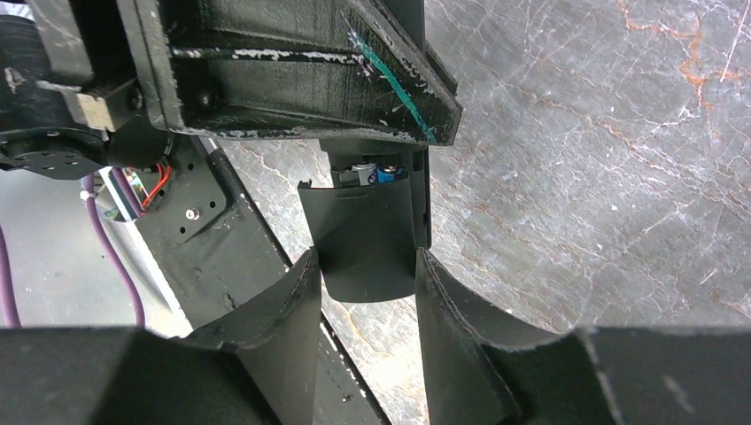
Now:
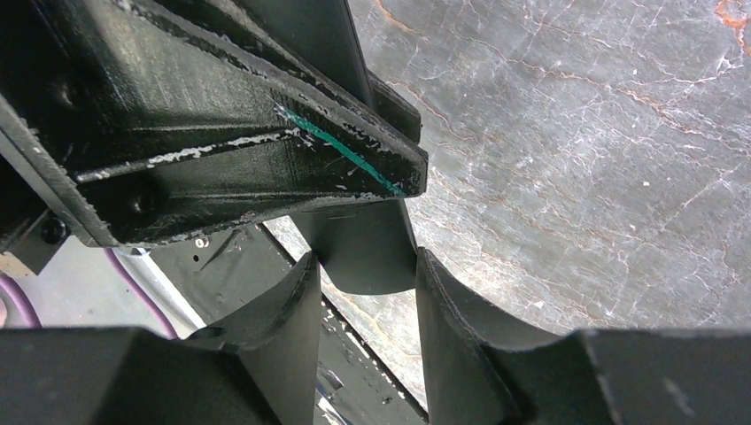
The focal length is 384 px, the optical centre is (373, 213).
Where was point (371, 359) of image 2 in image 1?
[339, 353]
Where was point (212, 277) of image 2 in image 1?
[195, 251]
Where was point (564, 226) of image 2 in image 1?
[539, 238]
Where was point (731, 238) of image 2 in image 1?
[683, 266]
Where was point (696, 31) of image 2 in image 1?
[664, 82]
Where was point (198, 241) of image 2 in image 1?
[188, 212]
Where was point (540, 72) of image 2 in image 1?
[532, 98]
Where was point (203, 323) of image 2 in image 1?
[176, 301]
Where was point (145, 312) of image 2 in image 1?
[116, 281]
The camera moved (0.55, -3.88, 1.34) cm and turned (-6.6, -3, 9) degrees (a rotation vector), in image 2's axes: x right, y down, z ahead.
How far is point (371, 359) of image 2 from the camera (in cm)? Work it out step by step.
In image 1: (339, 353)
Lens distortion: small
With the camera's turn undone = (339, 353) rotated by (6.6, 3, -9) degrees = (378, 307)
Disparity in y = 307 − 359 = -52 px
Pixels from centre = 307 − 213 = 94 px
Depth = (focal length × move down − pixels from centre × move ahead) ÷ disparity = (384 × (-3.88) − 94 × 1.34) ÷ (-52) = (-1489.92 − 125.96) ÷ (-52) = -1615.88 ÷ (-52) = 31.1 cm
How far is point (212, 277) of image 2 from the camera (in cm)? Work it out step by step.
In image 1: (195, 251)
Lens distortion: small
With the camera's turn undone = (195, 251) rotated by (6.6, 3, -9) degrees = (225, 231)
Disparity in y = 231 − 277 = -46 px
Pixels from centre = 231 − 213 = 18 px
Depth = (focal length × move down − pixels from centre × move ahead) ÷ disparity = (384 × (-3.88) − 18 × 1.34) ÷ (-46) = (-1489.92 − 24.12) ÷ (-46) = -1514.04 ÷ (-46) = 32.9 cm
